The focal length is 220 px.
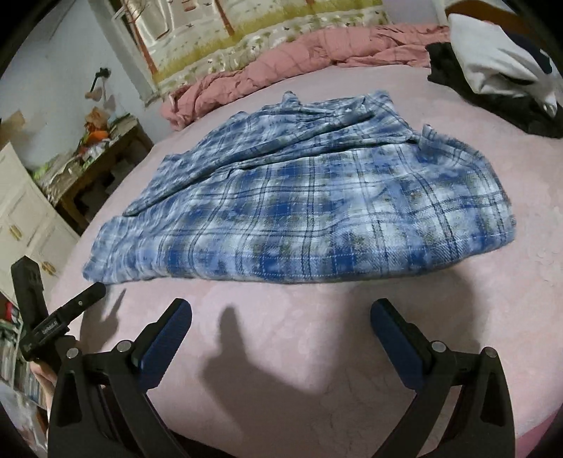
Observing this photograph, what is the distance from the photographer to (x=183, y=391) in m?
0.109

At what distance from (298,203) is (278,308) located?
83 millimetres

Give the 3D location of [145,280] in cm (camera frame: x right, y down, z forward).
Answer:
(-15.4, 4.9, 21.1)

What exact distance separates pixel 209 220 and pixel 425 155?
20.5cm

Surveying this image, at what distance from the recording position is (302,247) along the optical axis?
13.6 cm

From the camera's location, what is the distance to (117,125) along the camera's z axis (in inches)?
46.35

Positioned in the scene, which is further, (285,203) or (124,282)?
(124,282)

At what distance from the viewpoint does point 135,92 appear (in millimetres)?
1157

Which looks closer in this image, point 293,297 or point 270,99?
point 293,297

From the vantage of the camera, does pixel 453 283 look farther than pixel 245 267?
No

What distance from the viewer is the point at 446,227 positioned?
0.328 feet

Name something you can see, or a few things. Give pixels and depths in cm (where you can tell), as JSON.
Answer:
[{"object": "sheet", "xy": [299, 369], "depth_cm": 10.1}, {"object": "cluttered wooden table", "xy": [98, 158]}]

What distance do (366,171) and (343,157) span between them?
0.035m

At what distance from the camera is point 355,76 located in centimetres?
50.8

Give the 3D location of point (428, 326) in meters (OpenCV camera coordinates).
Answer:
(0.076, 0.045, 0.085)

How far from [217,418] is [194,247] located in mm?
126

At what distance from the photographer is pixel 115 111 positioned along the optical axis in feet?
4.067

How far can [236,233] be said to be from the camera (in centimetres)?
16.3
